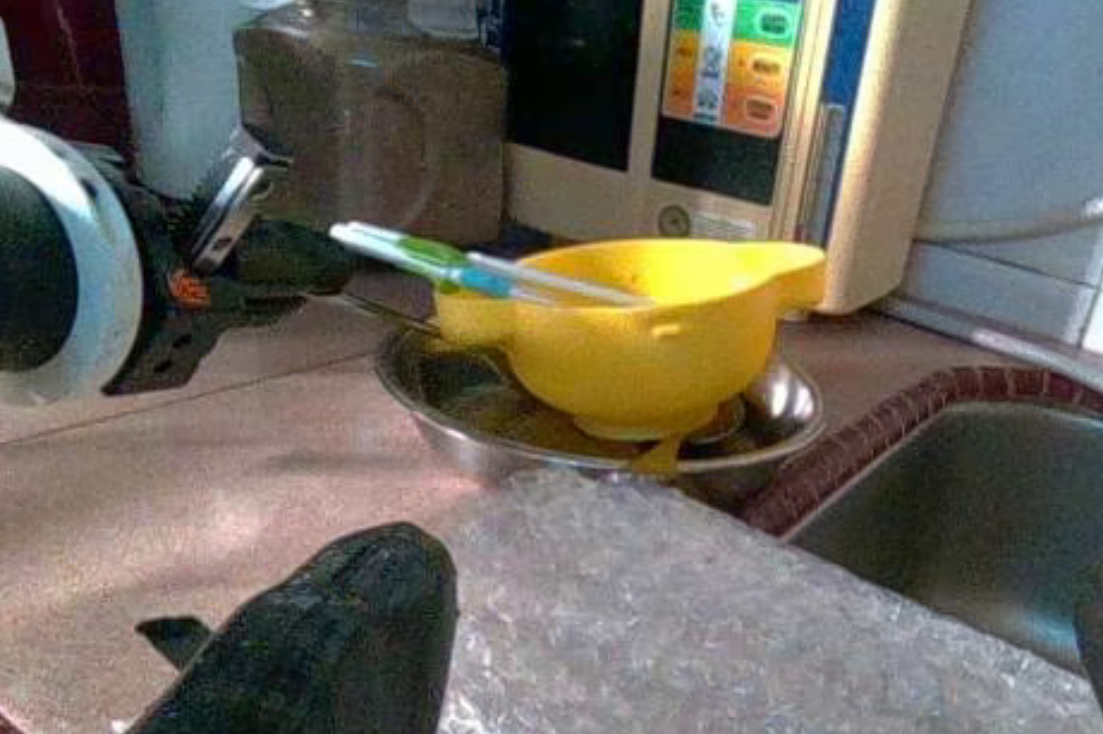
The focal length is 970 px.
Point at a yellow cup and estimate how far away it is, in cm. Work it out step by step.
Location: (637, 371)
Edges: (451, 339), (774, 339)
Size in pixels = 774 - 451 = 323 px
True size ~ 11.2 cm
Distance from the camera = focal length * true size / size in pixels = 970 * 11.2 / 323 = 33.6 cm
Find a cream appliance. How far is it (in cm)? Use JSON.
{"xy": [707, 94], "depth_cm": 46.9}
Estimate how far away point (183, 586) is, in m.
0.248
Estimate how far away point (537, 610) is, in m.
0.214
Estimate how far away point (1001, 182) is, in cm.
57.3
